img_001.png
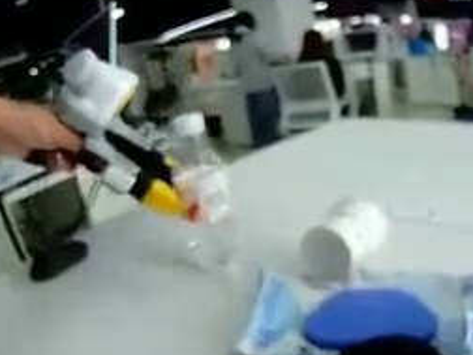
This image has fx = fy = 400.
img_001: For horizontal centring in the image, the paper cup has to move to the left.
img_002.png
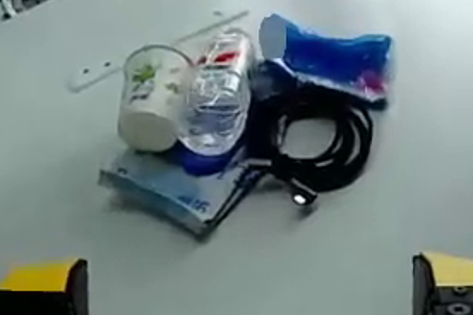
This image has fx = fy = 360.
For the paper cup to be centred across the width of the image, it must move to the right.
